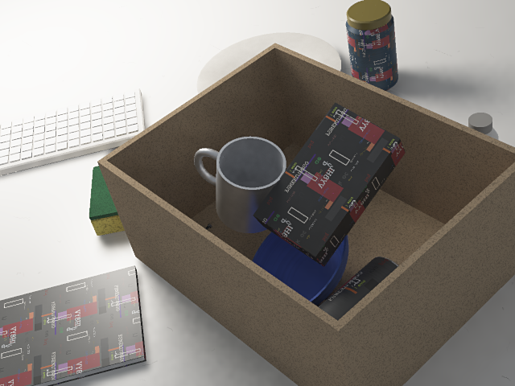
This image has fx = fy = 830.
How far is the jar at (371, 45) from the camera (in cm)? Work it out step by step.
Actual size ≈ 7.0 cm
Edges: (348, 47), (395, 43)
Size in the image = sqrt((395 - 348)^2 + (47 - 43)^2) = 47 px
Depth = focal length * actual size / size in the image = 830 * 7.0 / 47 = 123.6 cm
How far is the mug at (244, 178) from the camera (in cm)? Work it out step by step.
Actual size ≈ 11.5 cm
Edges: (233, 140), (260, 231)
Size in the image = sqrt((260 - 233)^2 + (231 - 140)^2) = 95 px
Depth = focal length * actual size / size in the image = 830 * 11.5 / 95 = 100.5 cm
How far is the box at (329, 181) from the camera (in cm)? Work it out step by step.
Actual size ≈ 16.7 cm
Edges: (287, 242), (372, 123)
Size in the image = sqrt((372 - 287)^2 + (242 - 123)^2) = 146 px
Depth = focal length * actual size / size in the image = 830 * 16.7 / 146 = 94.9 cm
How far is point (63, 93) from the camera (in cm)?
144.7
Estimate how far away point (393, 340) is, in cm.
84.0
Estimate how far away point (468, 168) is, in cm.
96.0
